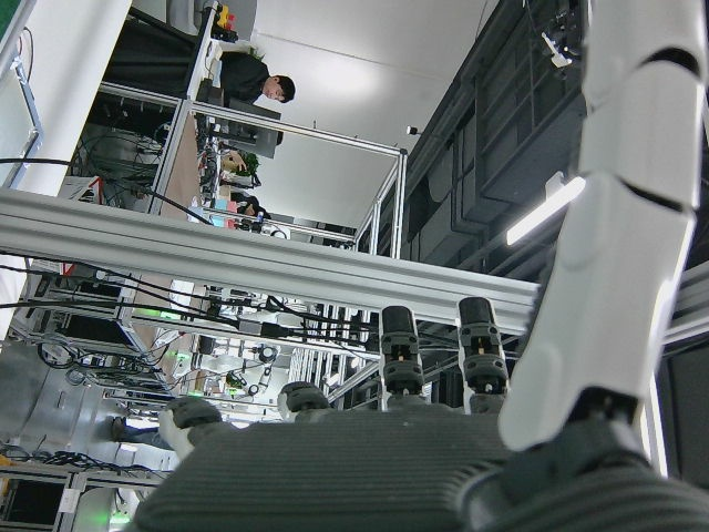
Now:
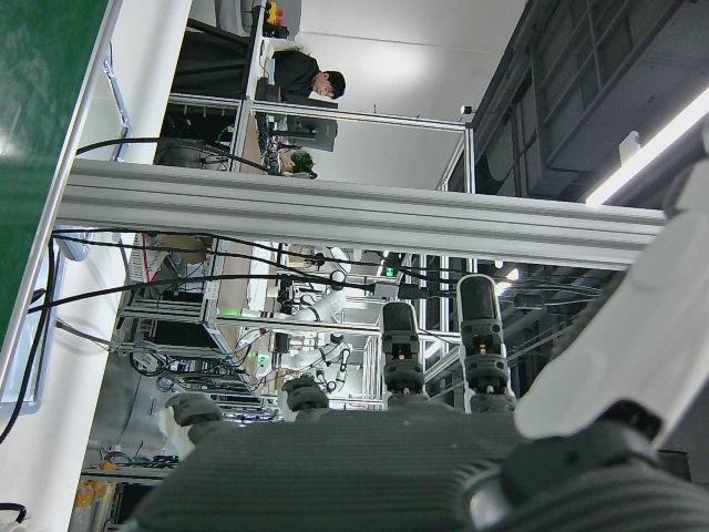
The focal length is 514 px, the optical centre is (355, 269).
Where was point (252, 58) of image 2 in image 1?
[197, 58]
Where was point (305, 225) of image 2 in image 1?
[181, 261]
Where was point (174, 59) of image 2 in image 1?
[106, 58]
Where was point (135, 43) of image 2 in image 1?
[60, 45]
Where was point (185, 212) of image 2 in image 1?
[66, 239]
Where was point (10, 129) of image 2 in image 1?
out of view
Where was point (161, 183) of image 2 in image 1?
[46, 209]
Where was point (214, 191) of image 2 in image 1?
[97, 221]
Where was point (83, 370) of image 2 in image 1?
out of view
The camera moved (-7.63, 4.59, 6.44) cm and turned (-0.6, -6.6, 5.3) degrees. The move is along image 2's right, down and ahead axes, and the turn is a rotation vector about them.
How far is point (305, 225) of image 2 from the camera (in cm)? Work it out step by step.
Same point in image 1: (181, 261)
Lens distortion: small
With the camera's turn undone = (181, 261) rotated by (0.6, 6.6, -5.3) degrees = (244, 269)
Shift in x = 244 - 305 = -61 px
Pixels from centre = 244 - 355 = -111 px
Depth = (focal length * move right - pixels from centre * move ahead) / shift = (514 * (-7.63) - (-111) * 6.44) / (-61) = (-3921.82 - (-714.84)) / (-61) = -3206.98 / (-61) = 52.6 cm
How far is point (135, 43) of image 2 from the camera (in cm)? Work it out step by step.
Same point in image 1: (60, 45)
Lens distortion: small
With the camera's turn undone = (60, 45) rotated by (0.6, 6.6, -5.3) degrees = (115, 76)
Shift in y = 76 - 43 = 33 px
Pixels from centre = 76 - 269 = -193 px
Depth = (focal length * move down - pixels from centre * move ahead) / shift = (514 * 4.59 - (-193) * 6.44) / 33 = (2359.26 - (-1242.92)) / 33 = 3602.18 / 33 = 109.2 cm
